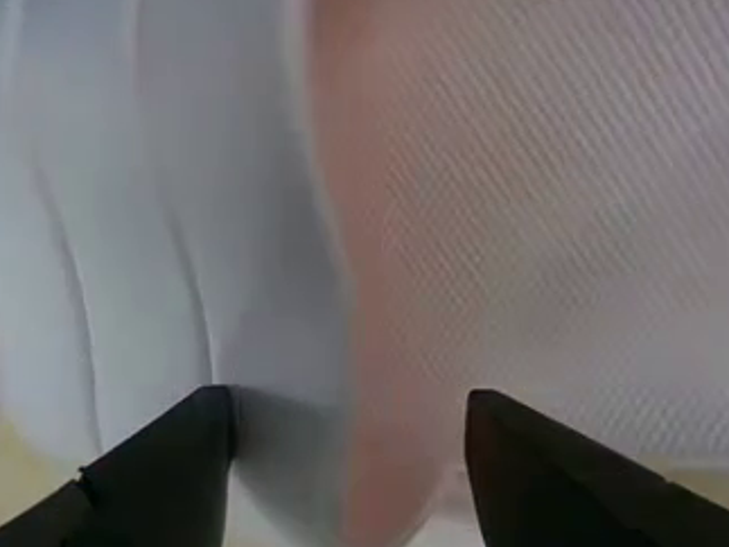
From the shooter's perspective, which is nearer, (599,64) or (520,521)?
(520,521)

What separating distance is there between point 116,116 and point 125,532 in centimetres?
7.7

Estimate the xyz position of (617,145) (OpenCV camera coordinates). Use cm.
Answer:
(4.1, -2.1, 12.5)

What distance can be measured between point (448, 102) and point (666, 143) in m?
0.036

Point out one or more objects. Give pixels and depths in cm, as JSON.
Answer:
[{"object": "pink strap", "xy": [637, 172], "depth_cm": 12.6}]

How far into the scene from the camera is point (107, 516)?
6.3 centimetres

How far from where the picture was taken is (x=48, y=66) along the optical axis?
12.2 cm

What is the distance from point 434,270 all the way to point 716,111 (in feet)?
0.168

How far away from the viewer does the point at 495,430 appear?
0.308ft

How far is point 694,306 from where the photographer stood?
131 millimetres

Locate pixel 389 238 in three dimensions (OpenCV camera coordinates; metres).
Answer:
(0.004, -0.006, 0.135)

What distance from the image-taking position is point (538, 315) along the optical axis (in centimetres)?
13.6

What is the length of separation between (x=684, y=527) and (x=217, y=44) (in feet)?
0.273

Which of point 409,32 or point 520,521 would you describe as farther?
point 409,32

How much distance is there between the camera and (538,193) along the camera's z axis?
0.130 metres

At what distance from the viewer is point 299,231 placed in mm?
106

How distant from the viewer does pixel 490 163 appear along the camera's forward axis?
0.427 ft
